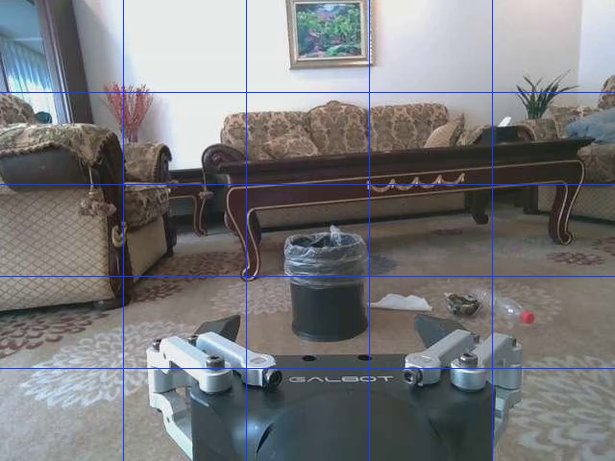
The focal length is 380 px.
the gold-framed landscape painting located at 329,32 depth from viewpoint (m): 3.46
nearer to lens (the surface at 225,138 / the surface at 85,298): surface at 85,298
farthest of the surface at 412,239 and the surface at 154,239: surface at 412,239
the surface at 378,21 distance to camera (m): 3.50
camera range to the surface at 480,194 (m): 2.47
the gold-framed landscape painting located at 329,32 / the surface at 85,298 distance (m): 3.14
